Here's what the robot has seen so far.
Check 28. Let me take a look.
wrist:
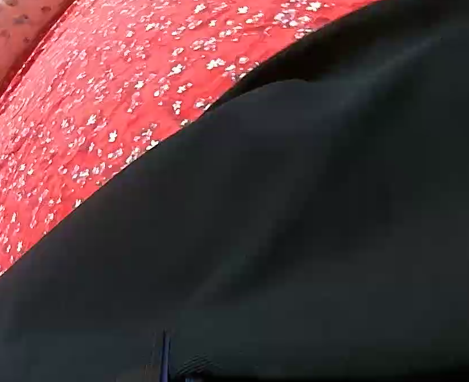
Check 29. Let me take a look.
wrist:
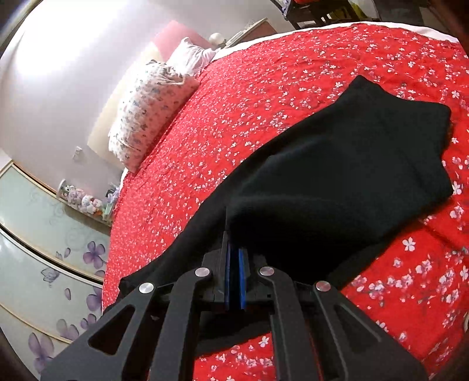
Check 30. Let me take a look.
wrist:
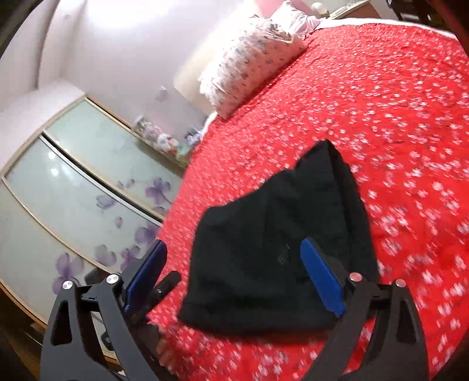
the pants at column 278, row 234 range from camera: 20.6 centimeters
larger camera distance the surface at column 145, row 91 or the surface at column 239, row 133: the surface at column 145, row 91
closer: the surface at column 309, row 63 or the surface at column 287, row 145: the surface at column 287, row 145
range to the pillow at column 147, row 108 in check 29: 83.2 centimeters
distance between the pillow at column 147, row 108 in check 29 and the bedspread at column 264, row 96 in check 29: 79.1 centimeters
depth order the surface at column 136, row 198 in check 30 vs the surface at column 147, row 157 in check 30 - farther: the surface at column 147, row 157 in check 30
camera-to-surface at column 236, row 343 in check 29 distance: 12.5 centimeters
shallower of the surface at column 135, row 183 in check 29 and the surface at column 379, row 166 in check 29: the surface at column 379, row 166 in check 29
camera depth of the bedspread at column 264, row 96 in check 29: 31.7 centimeters
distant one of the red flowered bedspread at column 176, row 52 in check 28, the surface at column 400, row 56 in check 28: the red flowered bedspread at column 176, row 52 in check 28
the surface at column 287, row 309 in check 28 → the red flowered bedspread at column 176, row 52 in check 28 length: 20.9 centimeters
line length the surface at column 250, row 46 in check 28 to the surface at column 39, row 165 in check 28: 24.0 centimeters
